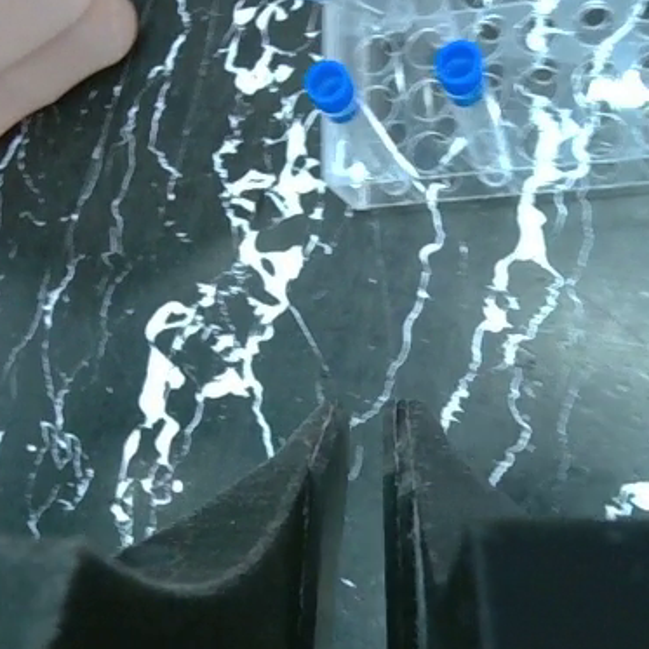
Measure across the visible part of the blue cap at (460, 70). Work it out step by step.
True size ≈ 1.7 cm
Opposite edges: (460, 40), (460, 105)
Apparent size = 105 − 40 = 65 px
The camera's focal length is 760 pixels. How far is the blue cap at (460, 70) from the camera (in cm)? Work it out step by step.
Distance from the camera = focal length × true size ÷ apparent size = 760 × 1.7 ÷ 65 = 19.9 cm
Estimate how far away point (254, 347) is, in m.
0.299
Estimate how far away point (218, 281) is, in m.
0.307
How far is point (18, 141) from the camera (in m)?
0.342
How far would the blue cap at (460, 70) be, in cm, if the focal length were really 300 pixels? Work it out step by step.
Distance from the camera = focal length × true size ÷ apparent size = 300 × 1.7 ÷ 65 = 7.8 cm
